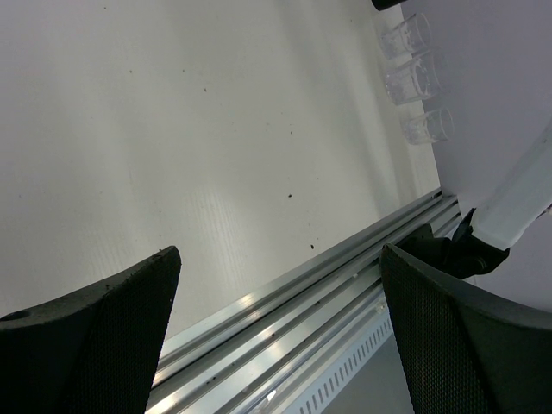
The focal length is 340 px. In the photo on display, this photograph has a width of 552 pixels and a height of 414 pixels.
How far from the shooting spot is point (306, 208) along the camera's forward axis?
41.7cm

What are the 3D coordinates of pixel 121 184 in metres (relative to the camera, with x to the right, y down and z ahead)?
(-0.125, -0.019, 0.264)

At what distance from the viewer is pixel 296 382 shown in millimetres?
369

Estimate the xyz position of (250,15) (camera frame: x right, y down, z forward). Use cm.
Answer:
(-3.5, -22.4, 38.8)

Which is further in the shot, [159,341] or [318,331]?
[318,331]

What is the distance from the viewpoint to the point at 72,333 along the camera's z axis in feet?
0.24

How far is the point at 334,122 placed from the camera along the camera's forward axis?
480mm

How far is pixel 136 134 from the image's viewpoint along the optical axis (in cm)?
27.8

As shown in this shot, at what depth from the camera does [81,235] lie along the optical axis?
0.789 feet

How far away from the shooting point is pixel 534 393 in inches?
2.39

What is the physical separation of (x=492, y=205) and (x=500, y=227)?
0.099ft

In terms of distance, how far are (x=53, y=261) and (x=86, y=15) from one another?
0.623 feet

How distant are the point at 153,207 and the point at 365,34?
493mm

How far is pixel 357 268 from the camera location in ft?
1.57

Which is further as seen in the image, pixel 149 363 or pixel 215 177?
pixel 215 177

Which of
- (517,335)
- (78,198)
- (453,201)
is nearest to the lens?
(517,335)

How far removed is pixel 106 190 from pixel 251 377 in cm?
22.0

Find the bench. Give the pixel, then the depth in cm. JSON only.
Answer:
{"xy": [216, 129], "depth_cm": 33.5}
